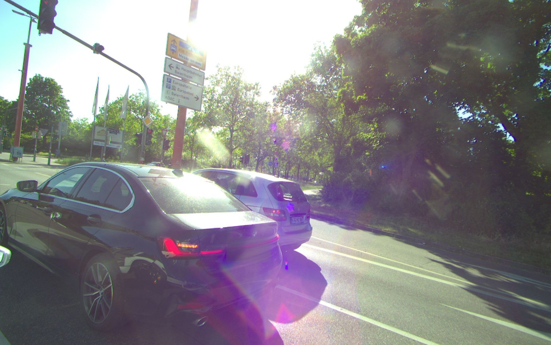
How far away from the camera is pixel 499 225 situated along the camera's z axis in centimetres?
1065

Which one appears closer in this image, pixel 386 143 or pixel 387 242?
pixel 387 242

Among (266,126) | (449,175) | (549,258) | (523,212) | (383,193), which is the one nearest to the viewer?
(549,258)

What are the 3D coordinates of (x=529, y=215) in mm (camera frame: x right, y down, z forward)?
(9762, 1302, 10948)

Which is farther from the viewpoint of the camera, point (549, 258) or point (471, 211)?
point (471, 211)

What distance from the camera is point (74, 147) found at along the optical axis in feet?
196

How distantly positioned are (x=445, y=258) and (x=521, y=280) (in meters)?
1.66

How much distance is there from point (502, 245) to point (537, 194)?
20.1 ft

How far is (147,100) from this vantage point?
1579 inches

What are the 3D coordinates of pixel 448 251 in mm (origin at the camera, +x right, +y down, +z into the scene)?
(5589, 2249, 9231)

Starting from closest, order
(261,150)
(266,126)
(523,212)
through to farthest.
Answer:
(523,212), (266,126), (261,150)

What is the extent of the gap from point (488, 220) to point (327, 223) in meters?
6.08

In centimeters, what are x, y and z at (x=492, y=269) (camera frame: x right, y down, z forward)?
(566, 225, 742)

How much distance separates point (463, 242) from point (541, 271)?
2456 millimetres

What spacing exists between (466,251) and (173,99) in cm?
1268

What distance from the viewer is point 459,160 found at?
580 inches

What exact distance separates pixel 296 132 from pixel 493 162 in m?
19.7

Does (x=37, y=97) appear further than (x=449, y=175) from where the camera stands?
Yes

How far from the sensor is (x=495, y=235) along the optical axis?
423 inches

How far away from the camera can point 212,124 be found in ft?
124

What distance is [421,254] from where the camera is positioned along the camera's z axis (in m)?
8.14

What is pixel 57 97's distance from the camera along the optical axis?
54013 millimetres

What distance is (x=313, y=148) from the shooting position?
28132mm
